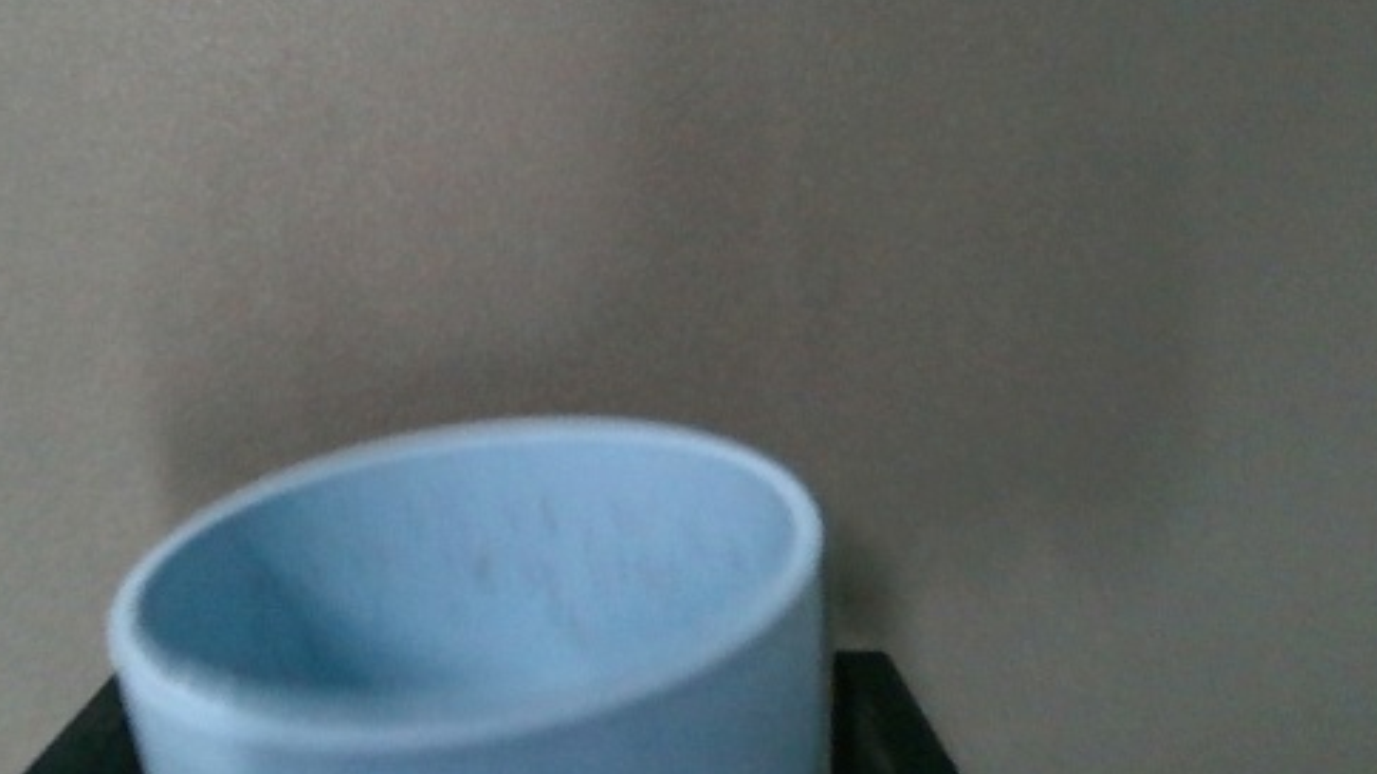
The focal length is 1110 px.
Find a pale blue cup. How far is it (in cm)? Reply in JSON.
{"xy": [476, 690], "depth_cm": 16.7}
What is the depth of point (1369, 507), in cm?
17.2
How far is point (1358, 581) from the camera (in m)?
0.17
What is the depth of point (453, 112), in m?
0.18
